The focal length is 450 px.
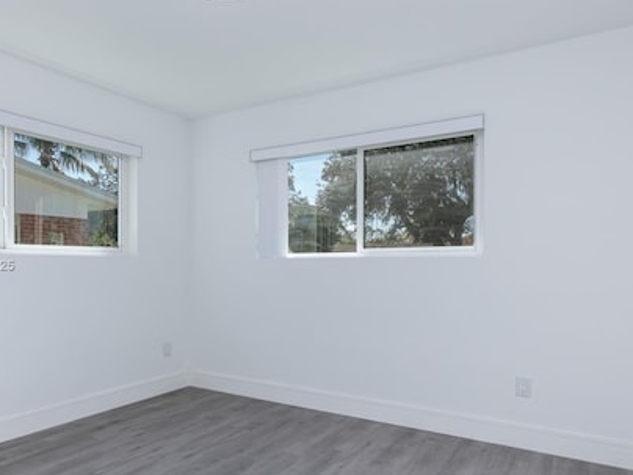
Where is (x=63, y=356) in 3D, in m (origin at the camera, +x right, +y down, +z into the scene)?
(-2.02, 0.96, 3.50)

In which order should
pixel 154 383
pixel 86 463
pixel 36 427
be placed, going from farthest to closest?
pixel 154 383, pixel 36 427, pixel 86 463

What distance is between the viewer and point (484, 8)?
2695 millimetres

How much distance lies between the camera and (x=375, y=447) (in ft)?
9.90

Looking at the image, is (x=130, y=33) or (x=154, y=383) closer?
(x=130, y=33)

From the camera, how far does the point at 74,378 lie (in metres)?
3.56

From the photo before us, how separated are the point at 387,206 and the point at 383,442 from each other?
6.06 ft

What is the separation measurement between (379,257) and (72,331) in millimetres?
2567

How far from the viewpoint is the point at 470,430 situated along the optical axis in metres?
3.17

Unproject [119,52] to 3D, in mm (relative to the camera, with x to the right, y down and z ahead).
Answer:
(-1392, -1294, 3243)

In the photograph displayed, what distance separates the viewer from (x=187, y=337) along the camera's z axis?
4601mm

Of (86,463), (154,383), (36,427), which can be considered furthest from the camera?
(154,383)

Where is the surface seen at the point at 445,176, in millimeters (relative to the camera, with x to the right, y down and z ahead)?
(1004, -465, 3524)

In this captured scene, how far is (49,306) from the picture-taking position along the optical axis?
3.43m

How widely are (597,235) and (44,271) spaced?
12.9ft

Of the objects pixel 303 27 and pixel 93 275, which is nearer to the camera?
pixel 303 27

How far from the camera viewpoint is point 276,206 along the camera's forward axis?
169 inches

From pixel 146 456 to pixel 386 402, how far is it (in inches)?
71.7

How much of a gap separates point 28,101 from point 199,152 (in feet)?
5.37

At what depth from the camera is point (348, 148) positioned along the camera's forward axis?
12.7 ft

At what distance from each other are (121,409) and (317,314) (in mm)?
1890

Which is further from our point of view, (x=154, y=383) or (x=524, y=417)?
(x=154, y=383)

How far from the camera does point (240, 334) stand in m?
4.34
